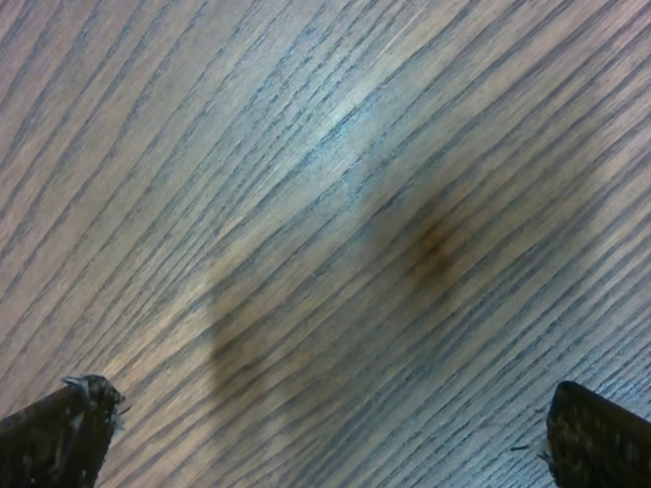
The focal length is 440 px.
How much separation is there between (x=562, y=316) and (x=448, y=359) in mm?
36

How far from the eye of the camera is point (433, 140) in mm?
129

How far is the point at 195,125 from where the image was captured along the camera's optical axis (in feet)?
0.462

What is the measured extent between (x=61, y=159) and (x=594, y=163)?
0.552ft

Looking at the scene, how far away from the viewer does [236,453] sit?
0.153 meters

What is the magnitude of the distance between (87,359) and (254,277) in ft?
0.231

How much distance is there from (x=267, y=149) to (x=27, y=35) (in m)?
0.090

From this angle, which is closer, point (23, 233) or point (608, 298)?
point (608, 298)

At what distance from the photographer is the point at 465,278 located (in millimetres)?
132

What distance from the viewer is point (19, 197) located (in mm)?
155

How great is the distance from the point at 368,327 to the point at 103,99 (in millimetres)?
113

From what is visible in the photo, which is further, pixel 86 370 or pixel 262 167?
pixel 86 370

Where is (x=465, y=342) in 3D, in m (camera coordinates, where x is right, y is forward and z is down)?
(0.044, 0.135, 0.030)

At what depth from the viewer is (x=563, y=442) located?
0.289 feet

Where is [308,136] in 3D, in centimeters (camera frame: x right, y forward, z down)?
(-0.5, 13.5, -3.3)

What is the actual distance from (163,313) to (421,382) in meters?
0.089

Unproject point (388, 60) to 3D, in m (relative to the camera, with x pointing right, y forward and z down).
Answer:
(0.019, 0.128, -0.054)

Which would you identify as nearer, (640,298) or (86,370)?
(640,298)

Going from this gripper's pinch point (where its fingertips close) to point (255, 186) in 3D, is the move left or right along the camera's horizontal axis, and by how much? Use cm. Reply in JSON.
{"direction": "left", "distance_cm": 2.4}

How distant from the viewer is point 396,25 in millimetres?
127

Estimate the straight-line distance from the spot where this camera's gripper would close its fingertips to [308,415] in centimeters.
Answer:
5.7

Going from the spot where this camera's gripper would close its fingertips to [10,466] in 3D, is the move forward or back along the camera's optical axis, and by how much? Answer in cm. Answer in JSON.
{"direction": "back", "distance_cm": 3.0}

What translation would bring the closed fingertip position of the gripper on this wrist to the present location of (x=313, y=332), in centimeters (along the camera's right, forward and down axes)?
(-0.6, 4.8, -0.6)

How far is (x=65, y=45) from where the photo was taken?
0.145 meters

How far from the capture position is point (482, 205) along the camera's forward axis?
129 millimetres
